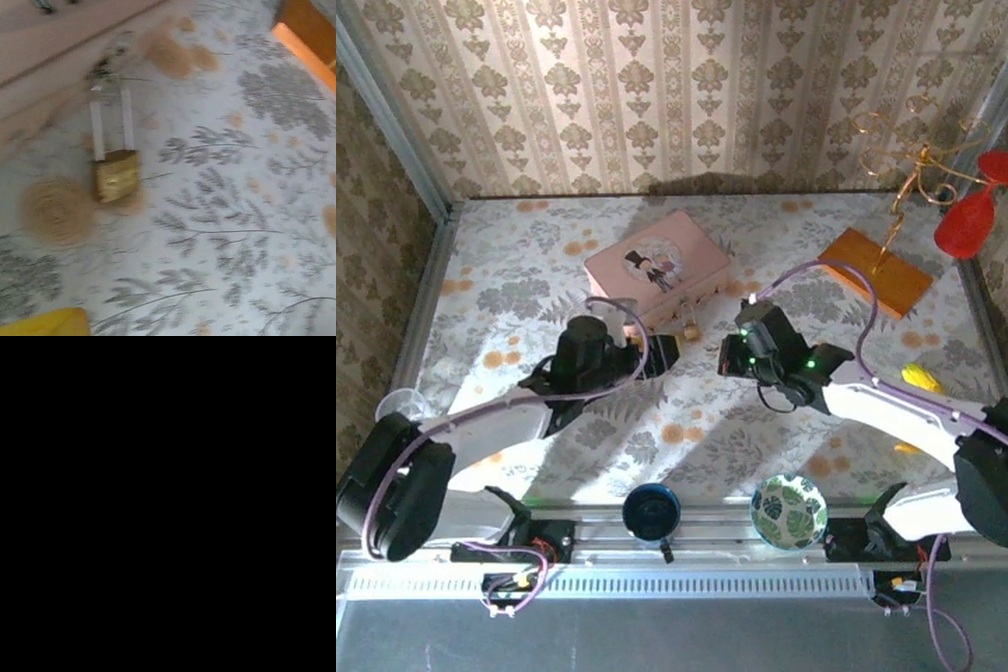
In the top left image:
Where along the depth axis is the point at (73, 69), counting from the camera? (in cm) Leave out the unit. 17.1
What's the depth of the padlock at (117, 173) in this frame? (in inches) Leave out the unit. 8.8
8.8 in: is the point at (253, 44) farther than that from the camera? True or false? True.
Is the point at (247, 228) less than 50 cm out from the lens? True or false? True.
